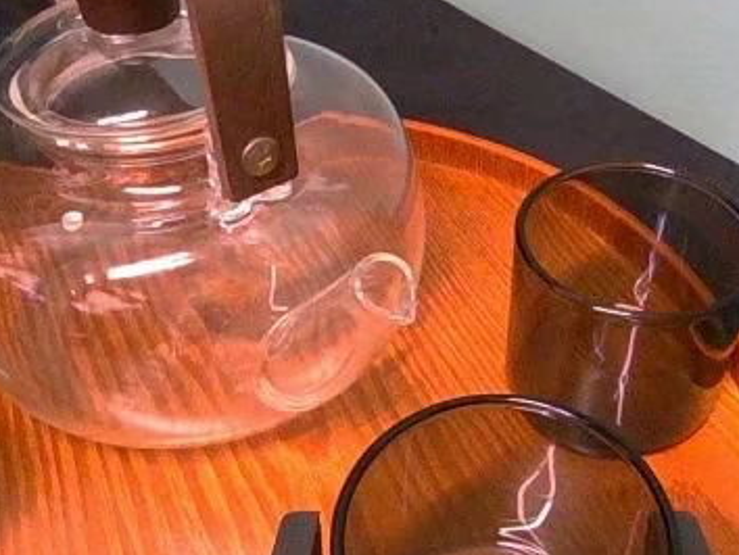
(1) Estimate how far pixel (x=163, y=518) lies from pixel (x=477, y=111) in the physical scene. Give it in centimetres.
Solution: Somewhere around 25 centimetres.
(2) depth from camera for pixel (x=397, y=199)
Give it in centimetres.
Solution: 24 centimetres, roughly.
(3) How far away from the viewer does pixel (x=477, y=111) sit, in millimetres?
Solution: About 400 millimetres from the camera.
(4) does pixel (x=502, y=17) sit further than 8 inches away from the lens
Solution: Yes
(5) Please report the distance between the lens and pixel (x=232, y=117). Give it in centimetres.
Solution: About 19 centimetres from the camera.
